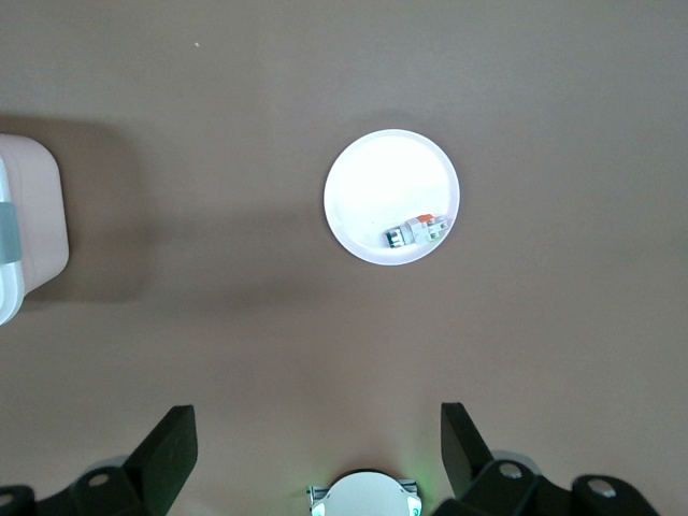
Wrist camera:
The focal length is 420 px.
Q: Estimate depth: the spot at pixel <405, 113>. (in centimeters)
A: 55.7
Q: In this picture, how far from the camera is the spot at pixel <211, 320>? (in centimeters)
A: 62.8
Q: Please determine how far apart the spot at pixel <211, 320> and the spot at pixel <526, 348> are. (in centimeters)
A: 49.0
Q: What's the distance between the spot at pixel <387, 227> and the spot at pixel <160, 248>? (in centimeters)
A: 32.8
